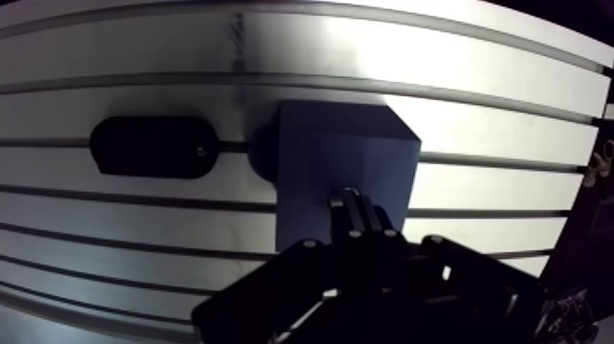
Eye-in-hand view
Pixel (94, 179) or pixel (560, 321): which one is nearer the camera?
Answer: pixel (94, 179)
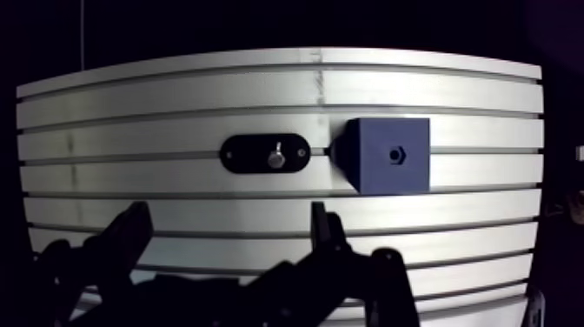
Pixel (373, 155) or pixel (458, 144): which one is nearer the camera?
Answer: pixel (373, 155)
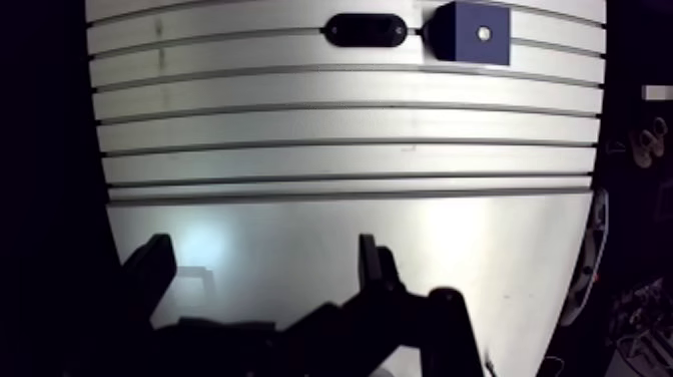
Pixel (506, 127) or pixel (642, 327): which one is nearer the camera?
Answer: pixel (506, 127)
